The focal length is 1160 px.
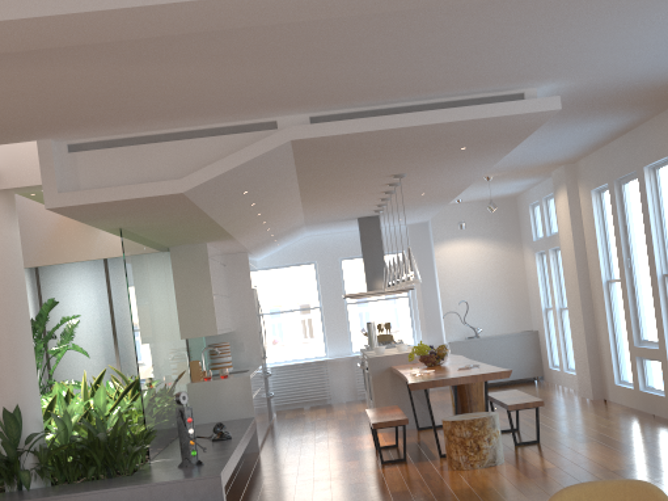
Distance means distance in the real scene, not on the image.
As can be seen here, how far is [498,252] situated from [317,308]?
2.86m

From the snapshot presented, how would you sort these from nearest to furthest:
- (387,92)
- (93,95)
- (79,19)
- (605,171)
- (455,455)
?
(79,19), (93,95), (387,92), (455,455), (605,171)

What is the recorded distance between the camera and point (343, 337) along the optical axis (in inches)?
688

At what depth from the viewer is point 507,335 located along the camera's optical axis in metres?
16.6

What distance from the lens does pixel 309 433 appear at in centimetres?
1352

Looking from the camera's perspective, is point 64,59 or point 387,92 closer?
point 64,59

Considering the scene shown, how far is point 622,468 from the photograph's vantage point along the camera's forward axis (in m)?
8.19

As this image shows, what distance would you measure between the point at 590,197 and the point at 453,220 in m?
4.56

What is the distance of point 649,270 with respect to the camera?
35.9 feet

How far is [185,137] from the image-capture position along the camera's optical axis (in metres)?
7.80

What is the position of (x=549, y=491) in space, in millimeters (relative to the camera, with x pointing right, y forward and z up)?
(1451, 7699, -1620)

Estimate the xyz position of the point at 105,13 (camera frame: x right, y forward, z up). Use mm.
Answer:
(-869, 4546, 901)

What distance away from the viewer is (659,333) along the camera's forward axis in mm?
10561

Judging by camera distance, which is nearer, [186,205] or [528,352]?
[186,205]

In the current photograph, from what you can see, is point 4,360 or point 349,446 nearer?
point 4,360

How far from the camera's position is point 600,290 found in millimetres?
12618

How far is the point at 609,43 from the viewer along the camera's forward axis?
6623 mm

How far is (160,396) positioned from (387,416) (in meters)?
2.03

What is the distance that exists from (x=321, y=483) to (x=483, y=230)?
8.23 metres

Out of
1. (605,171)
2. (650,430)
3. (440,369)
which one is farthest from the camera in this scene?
(605,171)

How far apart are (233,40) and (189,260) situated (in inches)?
278

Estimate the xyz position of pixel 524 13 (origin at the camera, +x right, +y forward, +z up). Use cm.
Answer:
(93, 566, 115)

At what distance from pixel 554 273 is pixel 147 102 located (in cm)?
932
